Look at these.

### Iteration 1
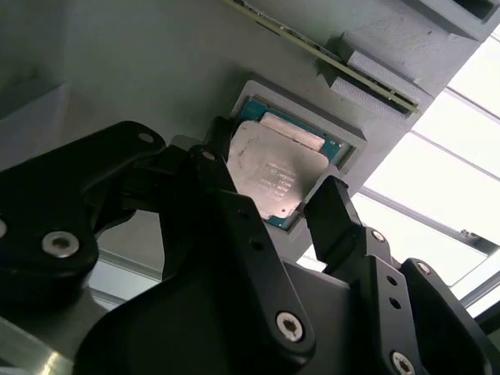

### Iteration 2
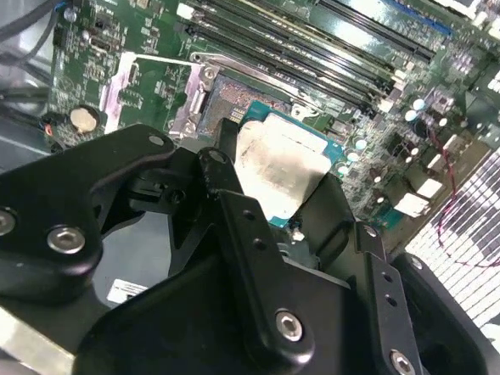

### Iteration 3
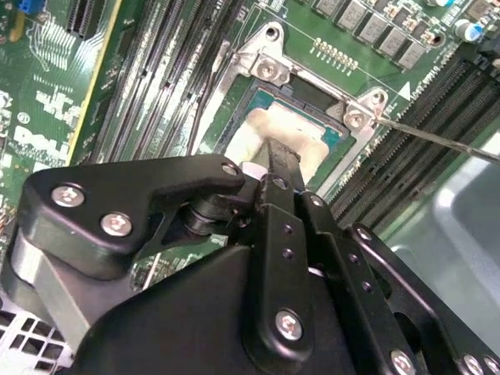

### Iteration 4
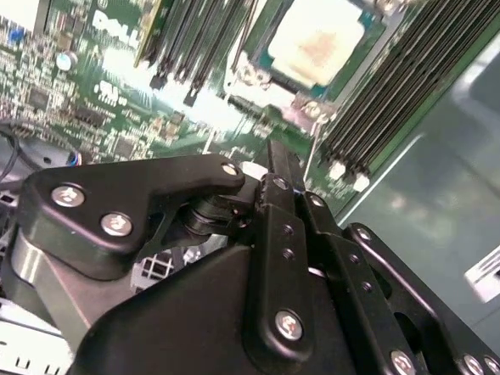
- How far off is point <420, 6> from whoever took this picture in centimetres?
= 18.2
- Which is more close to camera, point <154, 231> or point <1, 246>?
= point <154, 231>
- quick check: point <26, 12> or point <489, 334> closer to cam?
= point <489, 334>
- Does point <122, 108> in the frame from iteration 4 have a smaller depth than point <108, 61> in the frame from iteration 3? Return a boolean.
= false
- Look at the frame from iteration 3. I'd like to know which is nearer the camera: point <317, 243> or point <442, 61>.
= point <317, 243>
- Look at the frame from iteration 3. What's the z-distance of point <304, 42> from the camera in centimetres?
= 13.9
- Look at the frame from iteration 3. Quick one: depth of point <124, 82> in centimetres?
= 14.6
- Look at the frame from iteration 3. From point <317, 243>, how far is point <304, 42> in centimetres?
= 8.5
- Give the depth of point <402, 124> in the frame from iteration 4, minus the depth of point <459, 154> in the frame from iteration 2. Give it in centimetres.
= -3.4
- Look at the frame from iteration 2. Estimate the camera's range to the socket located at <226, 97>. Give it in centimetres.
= 24.9
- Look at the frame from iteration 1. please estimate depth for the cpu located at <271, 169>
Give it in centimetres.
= 14.8
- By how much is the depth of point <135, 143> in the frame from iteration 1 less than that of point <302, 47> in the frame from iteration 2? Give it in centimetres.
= 12.6
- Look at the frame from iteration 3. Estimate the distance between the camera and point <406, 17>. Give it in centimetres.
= 13.3
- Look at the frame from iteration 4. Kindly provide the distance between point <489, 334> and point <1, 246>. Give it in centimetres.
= 27.9
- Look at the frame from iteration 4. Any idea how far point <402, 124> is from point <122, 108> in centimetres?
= 18.3
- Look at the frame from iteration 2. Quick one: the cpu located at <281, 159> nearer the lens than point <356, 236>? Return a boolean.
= false
